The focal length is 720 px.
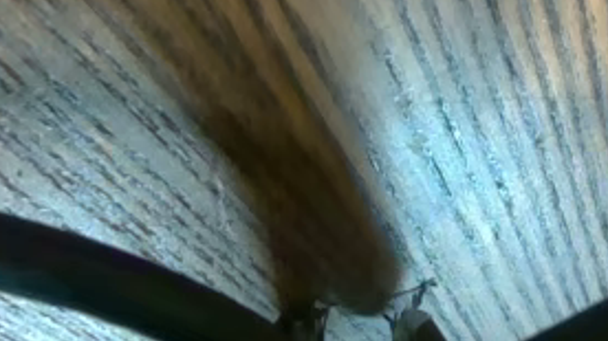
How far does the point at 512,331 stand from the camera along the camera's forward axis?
11.3 cm

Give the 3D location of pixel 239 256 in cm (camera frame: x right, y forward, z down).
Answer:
(-0.8, 8.8, 1.0)

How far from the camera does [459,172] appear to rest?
0.085 m

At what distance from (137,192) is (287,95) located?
0.019 metres

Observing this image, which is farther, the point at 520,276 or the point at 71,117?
the point at 520,276

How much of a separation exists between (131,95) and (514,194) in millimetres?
49

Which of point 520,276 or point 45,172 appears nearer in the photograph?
point 45,172

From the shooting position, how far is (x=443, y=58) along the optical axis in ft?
0.237

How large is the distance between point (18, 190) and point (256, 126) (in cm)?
2.4

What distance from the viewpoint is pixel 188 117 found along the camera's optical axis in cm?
7.2

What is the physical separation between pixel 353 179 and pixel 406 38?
19 millimetres

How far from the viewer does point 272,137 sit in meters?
0.076

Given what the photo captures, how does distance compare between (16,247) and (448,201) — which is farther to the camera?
(448,201)

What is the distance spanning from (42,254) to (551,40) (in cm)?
5.4

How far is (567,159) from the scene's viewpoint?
8.7 cm

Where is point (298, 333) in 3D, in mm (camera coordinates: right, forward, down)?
(0, 88, 19)

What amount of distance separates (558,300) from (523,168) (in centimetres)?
3.3

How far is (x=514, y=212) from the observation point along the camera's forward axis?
0.303 feet

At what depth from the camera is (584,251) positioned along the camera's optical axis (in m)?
0.102

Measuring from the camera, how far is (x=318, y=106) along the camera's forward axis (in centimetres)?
7.4

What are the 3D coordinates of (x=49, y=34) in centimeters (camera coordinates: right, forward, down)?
(-2.2, 6.3, -1.2)
